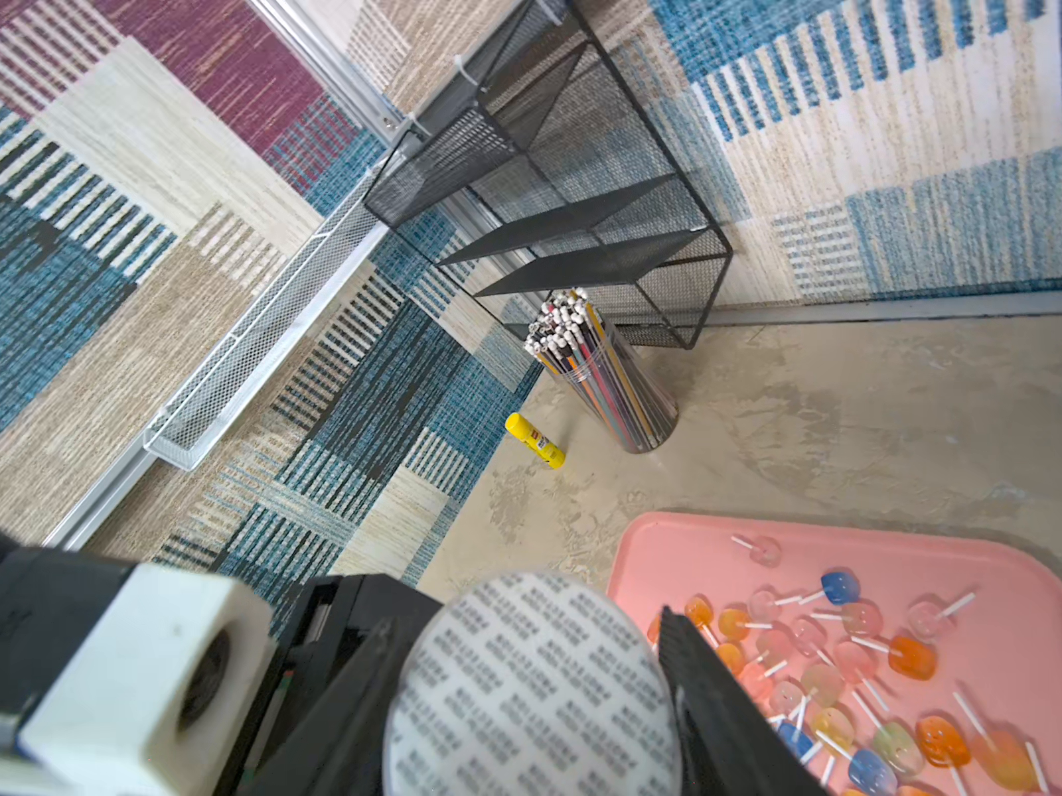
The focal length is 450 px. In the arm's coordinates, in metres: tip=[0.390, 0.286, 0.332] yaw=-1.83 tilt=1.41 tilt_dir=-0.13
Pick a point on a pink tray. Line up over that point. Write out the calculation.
Pink tray: pixel (697, 551)
Going straight down, the gripper lands: below the image
Offset right in the image: about -0.052 m
Offset up in the image: about 0.198 m
Image right, in the arm's axes = (cos(yaw), sin(yaw)) = (cos(-1.83), sin(-1.83)) = (-0.256, -0.967)
Image up, in the arm's axes = (-sin(yaw), cos(yaw)) = (0.967, -0.256)
Move = offset right * image right + offset up * image up = -0.052 * (-0.256, -0.967) + 0.198 * (0.967, -0.256) = (0.205, 0.000) m
Goal = tip + move = (0.390, 0.286) + (0.205, 0.000) = (0.595, 0.286) m
Length of the move = sqrt(0.205^2 + 0.000^2) = 0.205 m
Lined up to begin with (within 0.02 m)? 0.205 >= 0.02, so no
